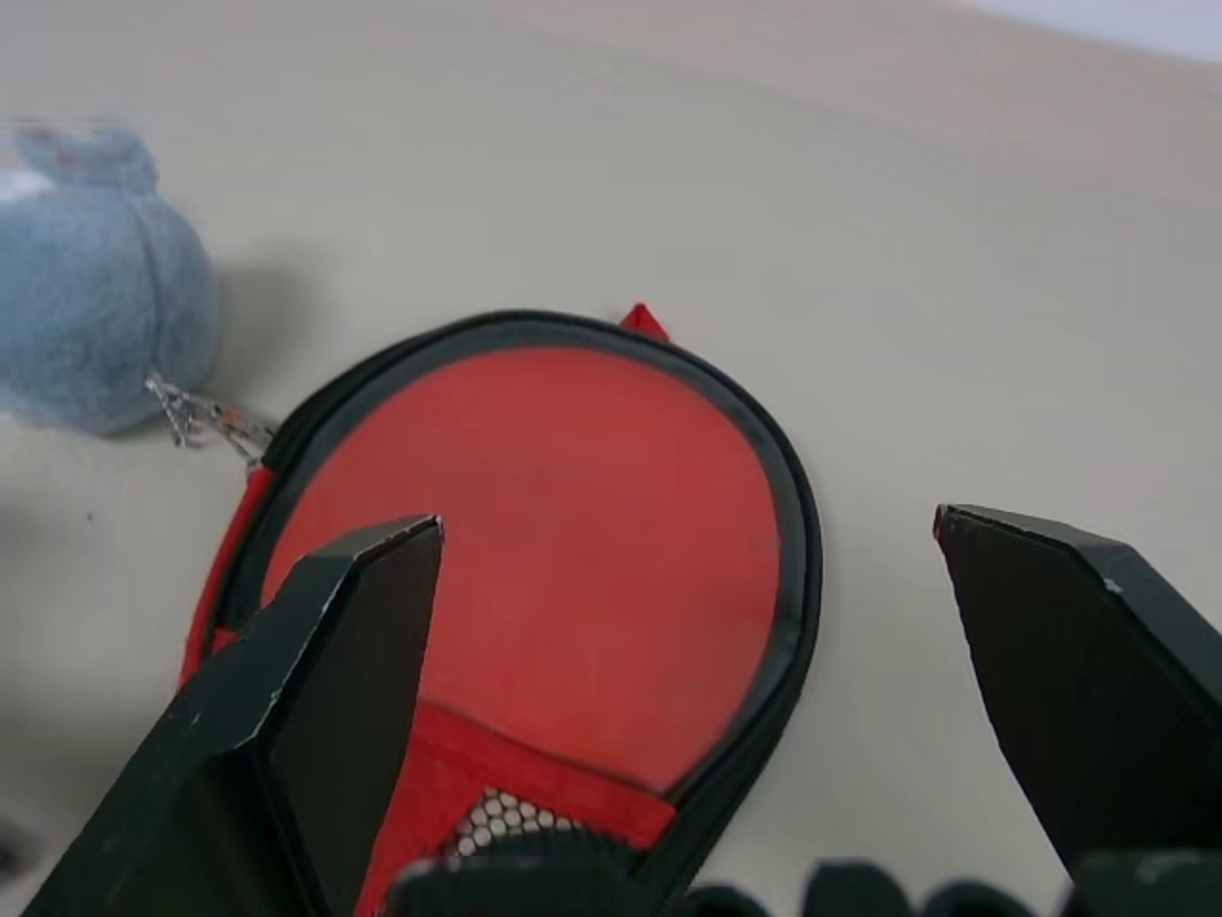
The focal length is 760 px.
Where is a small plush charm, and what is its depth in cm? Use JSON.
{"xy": [107, 285], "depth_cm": 21.6}
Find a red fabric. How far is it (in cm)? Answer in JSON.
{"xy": [461, 759], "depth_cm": 19.5}
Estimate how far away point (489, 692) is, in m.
0.206
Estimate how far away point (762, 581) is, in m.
0.229
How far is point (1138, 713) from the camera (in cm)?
6.6
